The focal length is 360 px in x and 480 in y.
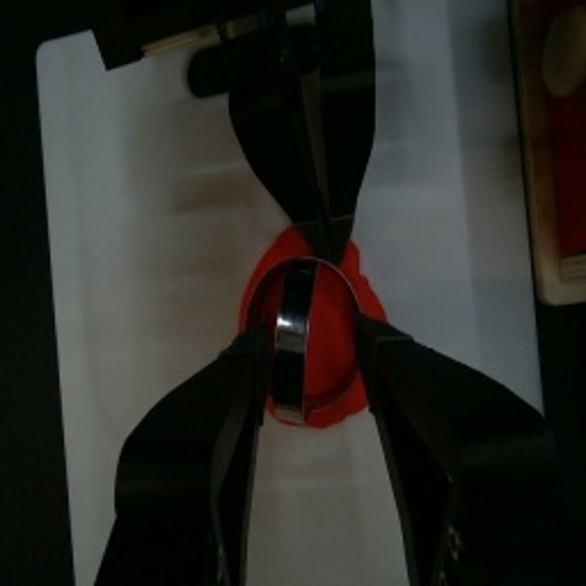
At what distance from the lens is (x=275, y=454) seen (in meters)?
0.21

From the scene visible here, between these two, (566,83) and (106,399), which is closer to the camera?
(566,83)

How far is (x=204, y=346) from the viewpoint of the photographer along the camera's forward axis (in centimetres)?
21.4

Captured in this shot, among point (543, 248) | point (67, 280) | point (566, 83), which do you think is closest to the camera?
point (566, 83)

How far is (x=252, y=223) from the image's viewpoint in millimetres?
210

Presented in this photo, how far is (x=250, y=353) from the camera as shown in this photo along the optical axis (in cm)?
11.3

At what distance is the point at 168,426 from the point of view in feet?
0.25

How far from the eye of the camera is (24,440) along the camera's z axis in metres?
0.23

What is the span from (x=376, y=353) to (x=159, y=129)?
0.17 metres

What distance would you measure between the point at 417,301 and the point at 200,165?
139 mm

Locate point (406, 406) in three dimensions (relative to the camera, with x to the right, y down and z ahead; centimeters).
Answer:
(3.1, 2.3, 9.7)

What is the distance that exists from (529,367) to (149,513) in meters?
0.20

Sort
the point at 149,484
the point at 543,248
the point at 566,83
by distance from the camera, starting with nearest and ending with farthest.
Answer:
the point at 149,484 < the point at 566,83 < the point at 543,248

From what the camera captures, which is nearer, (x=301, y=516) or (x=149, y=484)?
(x=149, y=484)

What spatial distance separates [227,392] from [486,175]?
0.17m

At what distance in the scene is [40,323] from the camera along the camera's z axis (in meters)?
0.23

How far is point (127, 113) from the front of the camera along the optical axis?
0.22 metres

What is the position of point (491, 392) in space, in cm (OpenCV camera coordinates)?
(4.6, 1.8, 8.3)

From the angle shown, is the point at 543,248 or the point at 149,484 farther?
the point at 543,248

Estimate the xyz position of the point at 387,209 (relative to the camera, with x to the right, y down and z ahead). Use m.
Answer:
(0.054, -0.035, 0.201)

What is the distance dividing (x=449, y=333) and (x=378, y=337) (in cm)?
9.8

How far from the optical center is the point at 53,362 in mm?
226

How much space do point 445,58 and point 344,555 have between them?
21.7 centimetres
